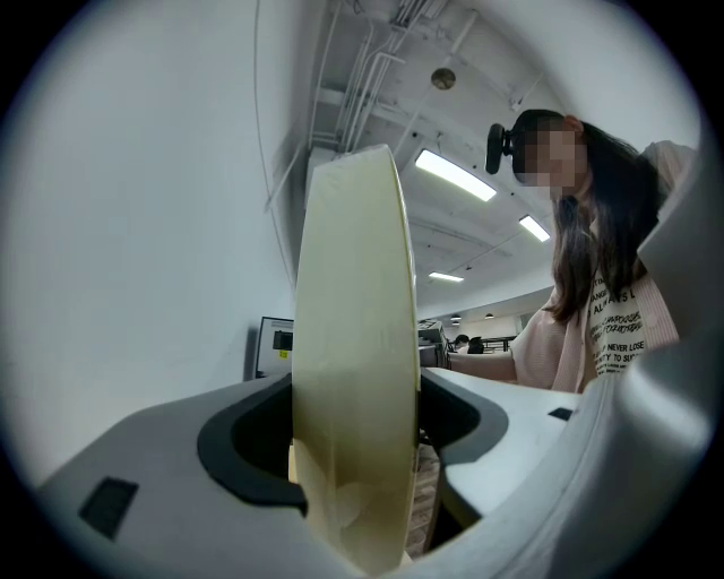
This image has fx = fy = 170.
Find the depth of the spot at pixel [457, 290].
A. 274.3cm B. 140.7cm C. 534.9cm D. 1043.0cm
C
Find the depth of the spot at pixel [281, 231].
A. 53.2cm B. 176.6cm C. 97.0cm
B
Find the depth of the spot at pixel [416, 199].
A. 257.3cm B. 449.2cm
A
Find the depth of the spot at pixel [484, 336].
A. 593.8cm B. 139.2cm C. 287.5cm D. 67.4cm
A
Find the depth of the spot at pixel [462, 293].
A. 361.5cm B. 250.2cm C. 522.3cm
C
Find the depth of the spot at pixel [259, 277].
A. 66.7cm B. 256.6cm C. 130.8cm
C
